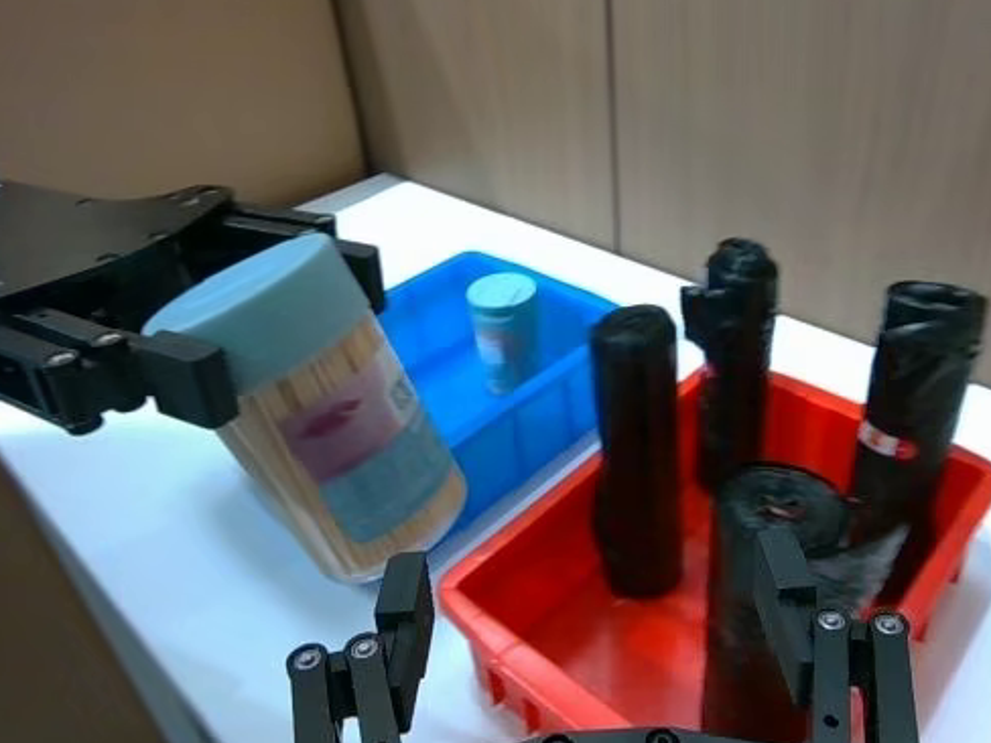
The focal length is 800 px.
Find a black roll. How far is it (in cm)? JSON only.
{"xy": [634, 356], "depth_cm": 35.5}
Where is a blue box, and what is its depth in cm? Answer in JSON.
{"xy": [504, 437], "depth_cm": 48.7}
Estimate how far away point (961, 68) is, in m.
0.495
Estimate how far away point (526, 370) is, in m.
0.582
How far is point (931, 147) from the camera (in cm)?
52.9
